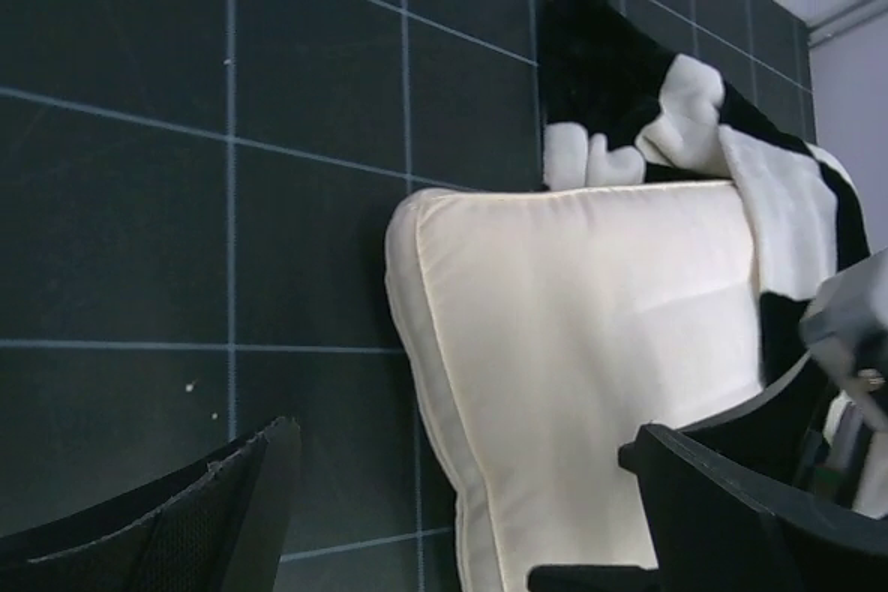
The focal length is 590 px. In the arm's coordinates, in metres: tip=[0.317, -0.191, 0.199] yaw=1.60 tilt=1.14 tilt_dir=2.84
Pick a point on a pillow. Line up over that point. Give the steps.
Pillow: at (585, 345)
Going straight down, the gripper lands at: (260, 445)
Offset right in the picture ≈ 0.151 m
Offset up in the picture ≈ 0.056 m
Picture right, in the arm's axes = (cos(yaw), sin(yaw)) = (cos(1.60), sin(1.60)) = (-0.029, 1.000)
Picture up, in the arm's axes = (-sin(yaw), cos(yaw)) = (-1.000, -0.029)
Move = offset right × picture right + offset up × picture up = 0.151 × (-0.029, 1.000) + 0.056 × (-1.000, -0.029) = (-0.060, 0.149) m
Goal = tip + move = (0.317, -0.191) + (-0.060, 0.149) = (0.257, -0.042) m
Distance to move = √((-0.060)² + 0.149²) = 0.161 m
Lined up before moving (within 0.02 m)? 0.161 ≥ 0.02, so no
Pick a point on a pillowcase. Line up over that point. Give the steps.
Pillowcase: at (675, 105)
Going straight down, the gripper lands at: (260, 445)
Offset right in the picture ≈ 0.284 m
Offset up in the picture ≈ 0.264 m
Picture right, in the arm's axes = (cos(yaw), sin(yaw)) = (cos(1.60), sin(1.60)) = (-0.029, 1.000)
Picture up, in the arm's axes = (-sin(yaw), cos(yaw)) = (-1.000, -0.029)
Move = offset right × picture right + offset up × picture up = 0.284 × (-0.029, 1.000) + 0.264 × (-1.000, -0.029) = (-0.272, 0.276) m
Goal = tip + move = (0.317, -0.191) + (-0.272, 0.276) = (0.045, 0.085) m
Distance to move = √((-0.272)² + 0.276²) = 0.388 m
Lined up before moving (within 0.02 m)? 0.388 ≥ 0.02, so no
